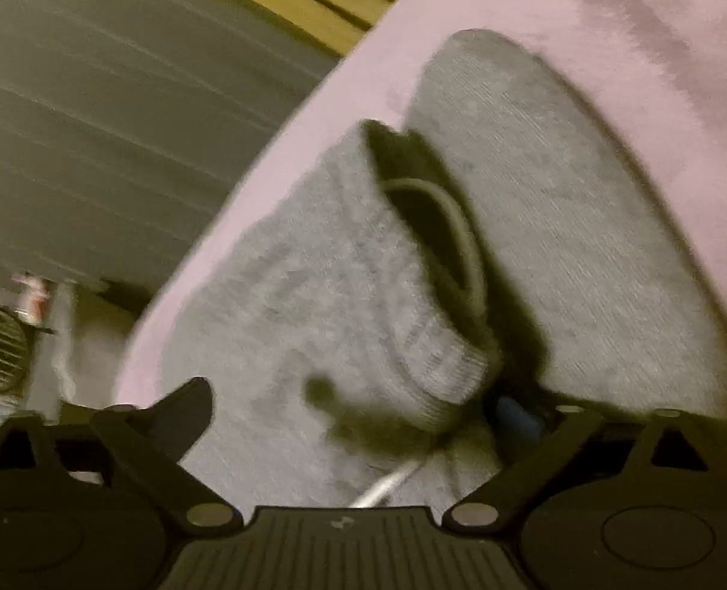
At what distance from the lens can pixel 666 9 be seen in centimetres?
13.6

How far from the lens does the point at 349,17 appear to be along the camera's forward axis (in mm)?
931

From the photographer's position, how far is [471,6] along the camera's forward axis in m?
0.25

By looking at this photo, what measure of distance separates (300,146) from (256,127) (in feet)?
2.77

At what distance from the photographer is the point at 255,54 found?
996 millimetres

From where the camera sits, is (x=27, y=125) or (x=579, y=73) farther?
(x=27, y=125)

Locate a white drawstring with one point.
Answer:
(391,484)

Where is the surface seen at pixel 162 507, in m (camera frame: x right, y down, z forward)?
(-0.030, 0.033, 0.059)

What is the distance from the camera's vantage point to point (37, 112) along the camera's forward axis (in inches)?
39.61

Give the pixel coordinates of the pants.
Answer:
(566, 218)

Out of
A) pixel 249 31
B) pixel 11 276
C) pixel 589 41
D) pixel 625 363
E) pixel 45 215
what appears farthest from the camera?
pixel 11 276

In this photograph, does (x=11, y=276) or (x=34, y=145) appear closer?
(x=34, y=145)

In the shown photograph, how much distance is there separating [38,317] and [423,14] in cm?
207.7

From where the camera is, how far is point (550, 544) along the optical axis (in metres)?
0.05

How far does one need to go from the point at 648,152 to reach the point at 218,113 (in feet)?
3.91

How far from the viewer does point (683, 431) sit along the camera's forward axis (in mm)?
73

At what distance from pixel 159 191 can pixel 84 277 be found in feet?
2.21

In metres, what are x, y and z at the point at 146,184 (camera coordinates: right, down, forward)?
(-0.691, -0.350, 1.293)

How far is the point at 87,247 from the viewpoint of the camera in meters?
1.50
